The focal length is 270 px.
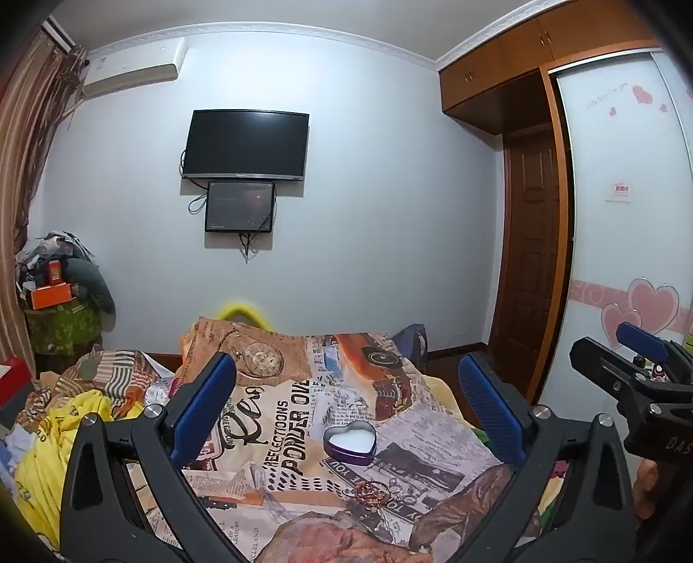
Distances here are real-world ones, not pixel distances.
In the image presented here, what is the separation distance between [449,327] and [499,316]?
0.499 meters

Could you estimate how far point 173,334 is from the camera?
1.409 m

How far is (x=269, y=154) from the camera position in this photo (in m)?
1.377

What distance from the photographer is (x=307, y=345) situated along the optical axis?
101.4 centimetres

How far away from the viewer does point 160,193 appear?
1.256 metres

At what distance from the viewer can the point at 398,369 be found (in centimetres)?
86.4

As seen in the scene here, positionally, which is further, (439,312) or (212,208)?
(439,312)

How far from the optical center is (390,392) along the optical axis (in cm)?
64.4

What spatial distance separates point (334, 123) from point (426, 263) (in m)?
1.189

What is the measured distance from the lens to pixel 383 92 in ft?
5.219

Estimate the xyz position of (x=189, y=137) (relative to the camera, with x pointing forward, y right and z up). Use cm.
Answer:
(119.3, -92.4, 83.1)

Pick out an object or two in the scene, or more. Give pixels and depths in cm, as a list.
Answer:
- TV (247, 145): 132.3 cm
- printed bedspread (277, 416): 49.4 cm
- wooden door (533, 260): 173.4 cm
- purple heart-shaped tin (349, 442): 43.4 cm

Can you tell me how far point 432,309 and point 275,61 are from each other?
7.194 ft

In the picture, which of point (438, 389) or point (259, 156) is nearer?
point (438, 389)

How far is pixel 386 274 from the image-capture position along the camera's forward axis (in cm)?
181.6

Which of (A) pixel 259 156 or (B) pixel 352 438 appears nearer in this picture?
(B) pixel 352 438

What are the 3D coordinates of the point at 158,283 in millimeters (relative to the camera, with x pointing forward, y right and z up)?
(1336, -1158, -24)

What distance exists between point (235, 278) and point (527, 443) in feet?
5.308
